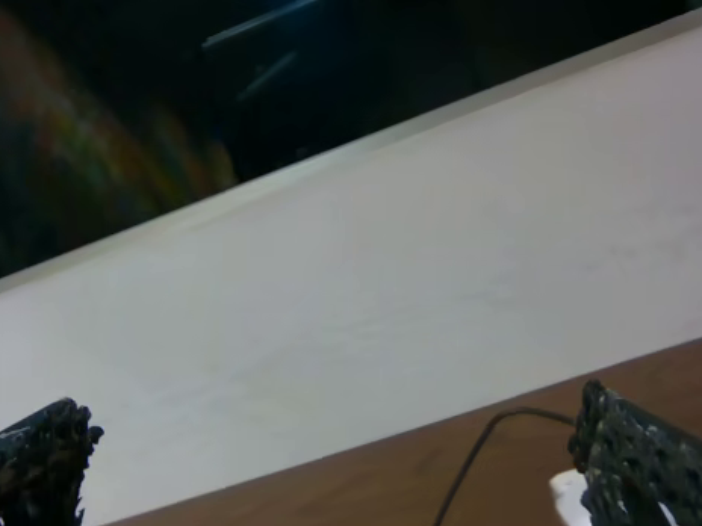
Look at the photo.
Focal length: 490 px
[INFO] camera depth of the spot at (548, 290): 620 mm
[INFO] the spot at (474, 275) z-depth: 619 mm
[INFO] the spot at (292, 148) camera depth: 659 mm
